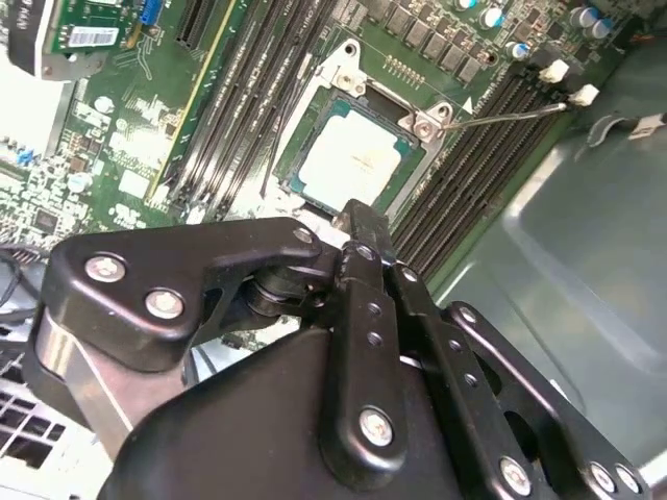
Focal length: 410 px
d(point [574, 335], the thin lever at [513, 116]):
112 millimeters
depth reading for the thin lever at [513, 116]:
209 millimeters
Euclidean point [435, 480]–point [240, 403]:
34 millimeters
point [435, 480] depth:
66 millimeters
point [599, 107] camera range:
206 millimeters
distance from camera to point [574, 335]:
162 millimeters
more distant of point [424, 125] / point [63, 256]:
Point [424, 125]
